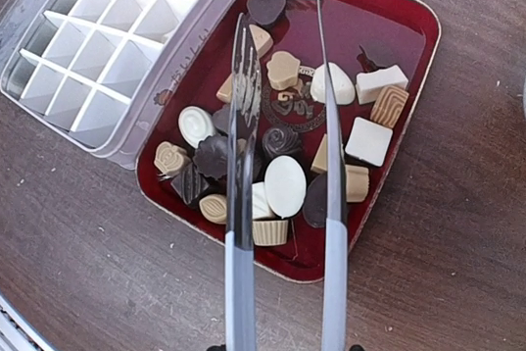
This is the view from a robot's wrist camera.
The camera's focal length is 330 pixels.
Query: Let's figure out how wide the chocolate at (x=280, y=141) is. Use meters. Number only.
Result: 0.026
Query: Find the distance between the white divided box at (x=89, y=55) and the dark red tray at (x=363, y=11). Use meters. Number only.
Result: 0.236
